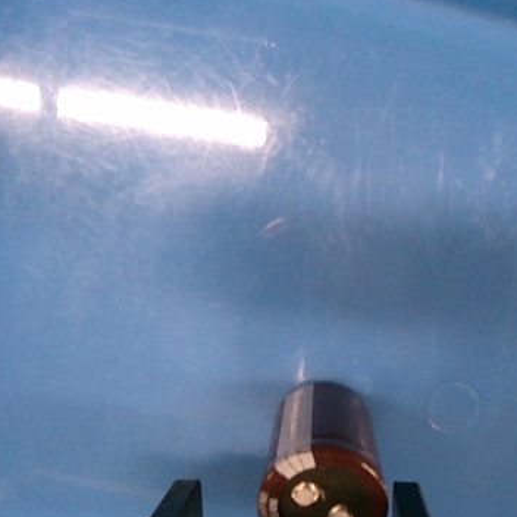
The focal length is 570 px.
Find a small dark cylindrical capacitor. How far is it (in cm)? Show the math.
Location: (323, 494)
Opposite edges: (268, 472), (381, 472)
Span in the image = 381 − 268 = 113 px
Real span ≈ 2.6 cm
Distance from the camera = focal length × real span / span in the image = 570 × 2.6 / 113 = 13.1 cm
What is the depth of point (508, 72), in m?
0.155
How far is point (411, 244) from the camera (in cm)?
16.5
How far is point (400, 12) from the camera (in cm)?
15.1
